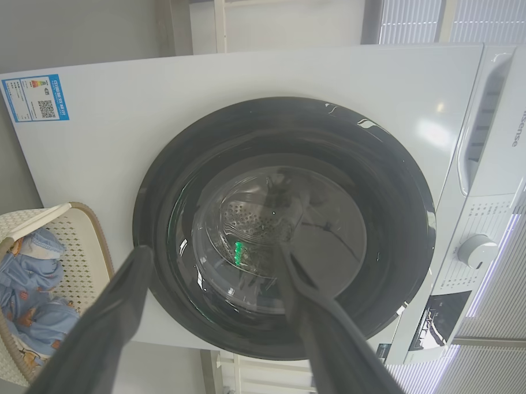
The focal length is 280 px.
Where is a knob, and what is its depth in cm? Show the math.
Pixel: (478, 251)
Edge pixels: (467, 265), (489, 238)
Size in pixels = sqrt((489 - 467)^2 + (265 - 238)^2) = 35 px
Physical size ≈ 5.3 cm
Depth = focal length * physical size / size in pixels = 280 * 5.3 / 35 = 42.4 cm
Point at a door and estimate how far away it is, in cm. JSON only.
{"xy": [175, 190], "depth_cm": 44.2}
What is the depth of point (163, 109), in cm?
41.1
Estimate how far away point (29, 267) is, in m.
0.444
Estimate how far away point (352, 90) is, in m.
0.364
